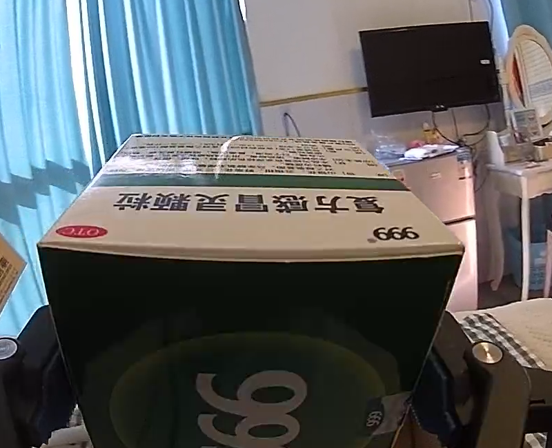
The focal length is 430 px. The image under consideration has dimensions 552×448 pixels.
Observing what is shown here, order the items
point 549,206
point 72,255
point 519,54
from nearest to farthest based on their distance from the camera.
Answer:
1. point 72,255
2. point 549,206
3. point 519,54

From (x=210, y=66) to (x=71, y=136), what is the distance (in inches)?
32.79

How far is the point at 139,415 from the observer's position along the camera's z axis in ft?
0.28

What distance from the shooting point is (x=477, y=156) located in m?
2.05

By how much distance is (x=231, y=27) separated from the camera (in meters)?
2.06

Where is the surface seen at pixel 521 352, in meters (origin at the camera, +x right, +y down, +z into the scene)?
(0.319, 0.180, 0.475)

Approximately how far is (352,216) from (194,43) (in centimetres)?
229.5

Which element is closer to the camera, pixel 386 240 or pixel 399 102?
pixel 386 240

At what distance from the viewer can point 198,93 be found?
7.150 ft

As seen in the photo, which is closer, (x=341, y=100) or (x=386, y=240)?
(x=386, y=240)

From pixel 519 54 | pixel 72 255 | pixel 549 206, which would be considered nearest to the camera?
pixel 72 255

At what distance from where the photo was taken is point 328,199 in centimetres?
9.1

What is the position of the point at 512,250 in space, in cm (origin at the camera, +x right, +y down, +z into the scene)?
(123.9, 18.3, 200.3)

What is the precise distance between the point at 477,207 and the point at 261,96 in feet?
4.17

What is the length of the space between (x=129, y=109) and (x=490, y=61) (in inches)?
78.85

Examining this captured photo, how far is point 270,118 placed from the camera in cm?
213.6

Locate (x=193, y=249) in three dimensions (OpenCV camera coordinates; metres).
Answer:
(-0.013, 0.004, 0.069)

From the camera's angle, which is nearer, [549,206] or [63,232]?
[63,232]

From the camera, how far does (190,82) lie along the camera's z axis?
2171 millimetres

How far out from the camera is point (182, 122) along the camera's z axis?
7.296ft

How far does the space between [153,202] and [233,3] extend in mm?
2257

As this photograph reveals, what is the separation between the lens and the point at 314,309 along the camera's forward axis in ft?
0.24

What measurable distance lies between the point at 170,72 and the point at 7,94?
96.7 centimetres
